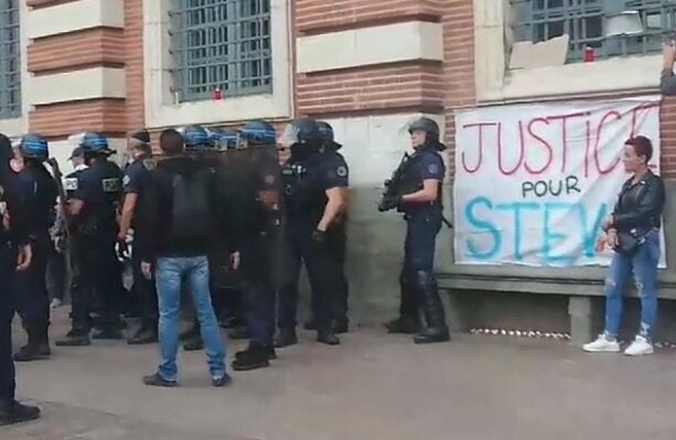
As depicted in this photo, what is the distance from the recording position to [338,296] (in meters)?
10.8

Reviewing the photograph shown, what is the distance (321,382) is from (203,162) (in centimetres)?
181

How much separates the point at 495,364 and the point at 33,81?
335 inches

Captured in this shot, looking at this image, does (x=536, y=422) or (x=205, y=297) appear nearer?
(x=536, y=422)

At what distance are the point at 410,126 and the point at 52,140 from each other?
6310 mm

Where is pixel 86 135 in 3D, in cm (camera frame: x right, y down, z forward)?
(-238, -80, 1133)

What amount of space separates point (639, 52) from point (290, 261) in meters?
3.48

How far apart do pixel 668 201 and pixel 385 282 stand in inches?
113

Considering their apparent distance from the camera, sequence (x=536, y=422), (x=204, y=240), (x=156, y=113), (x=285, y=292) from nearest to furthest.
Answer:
(x=536, y=422), (x=204, y=240), (x=285, y=292), (x=156, y=113)

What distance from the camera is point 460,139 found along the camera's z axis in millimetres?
10961

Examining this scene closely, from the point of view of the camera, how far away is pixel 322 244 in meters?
10.4

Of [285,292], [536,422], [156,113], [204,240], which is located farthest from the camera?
[156,113]

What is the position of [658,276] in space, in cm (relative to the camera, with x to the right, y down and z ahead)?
(254, 45, 948)

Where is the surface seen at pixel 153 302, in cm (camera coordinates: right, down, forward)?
(-170, 76, 1102)

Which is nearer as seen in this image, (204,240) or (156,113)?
(204,240)

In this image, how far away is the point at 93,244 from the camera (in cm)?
1109

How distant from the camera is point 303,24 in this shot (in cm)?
1198

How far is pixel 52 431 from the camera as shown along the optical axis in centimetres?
752

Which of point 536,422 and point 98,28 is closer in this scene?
point 536,422

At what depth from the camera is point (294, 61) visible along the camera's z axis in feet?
40.3

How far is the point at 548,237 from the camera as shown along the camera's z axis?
1030 cm

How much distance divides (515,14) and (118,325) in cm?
475

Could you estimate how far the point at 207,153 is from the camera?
9773mm
